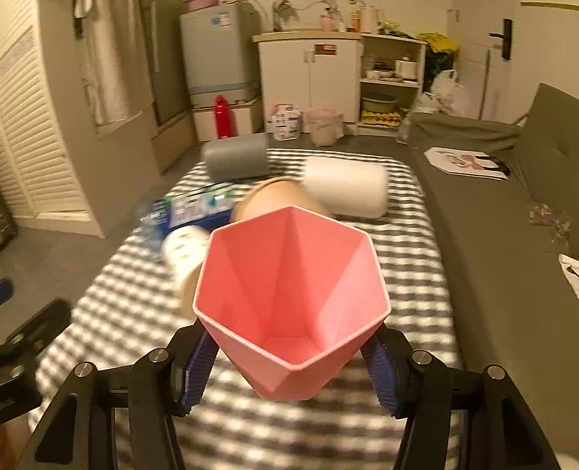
The pink faceted cup at pixel <293, 303> is at a depth of 14.9 centimeters.
The grey sofa at pixel <510, 224> has a depth from the camera of 61.0 centimeters.
Straight-line distance, the spot at pixel <197, 32> to the grey sofa at pixel <510, 224>: 211.1 centimeters.
The direct distance between the pink faceted cup at pixel <293, 303> and the spot at pixel <353, 328> works out to 4.6 centimeters.
